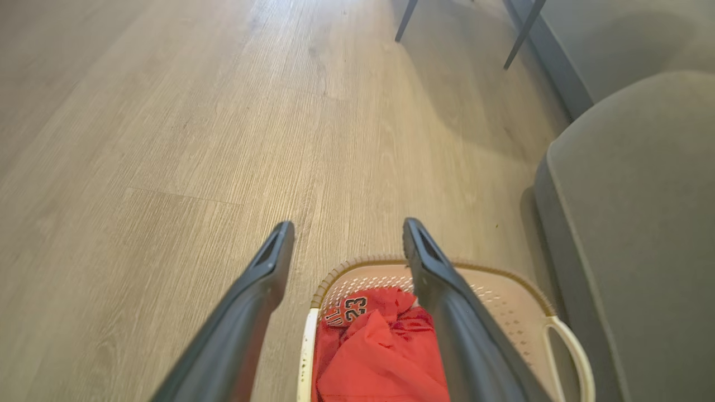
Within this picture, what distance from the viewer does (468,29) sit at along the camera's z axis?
98.2 cm

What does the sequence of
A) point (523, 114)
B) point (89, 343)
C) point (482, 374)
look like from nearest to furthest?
point (482, 374), point (89, 343), point (523, 114)

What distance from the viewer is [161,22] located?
0.645 m

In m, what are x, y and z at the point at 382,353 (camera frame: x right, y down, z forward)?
(0.031, 0.187, 0.311)

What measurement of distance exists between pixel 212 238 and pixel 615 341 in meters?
0.593

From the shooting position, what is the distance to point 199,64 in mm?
603

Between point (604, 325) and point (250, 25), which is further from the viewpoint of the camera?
point (250, 25)

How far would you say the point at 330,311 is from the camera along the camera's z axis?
14.11 inches

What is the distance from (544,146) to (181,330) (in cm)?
89.0

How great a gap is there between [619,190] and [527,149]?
35.0 centimetres

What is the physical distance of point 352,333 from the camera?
1.109ft

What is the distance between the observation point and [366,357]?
1.033 ft

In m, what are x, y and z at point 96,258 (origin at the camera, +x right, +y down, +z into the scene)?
(-0.363, 0.095, 0.369)

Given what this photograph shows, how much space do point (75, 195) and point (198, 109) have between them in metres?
0.249

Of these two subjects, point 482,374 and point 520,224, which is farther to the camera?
point 520,224

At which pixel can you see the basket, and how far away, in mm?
(502, 312), 366 mm

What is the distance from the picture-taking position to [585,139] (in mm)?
451

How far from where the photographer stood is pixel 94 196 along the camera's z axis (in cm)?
41.5
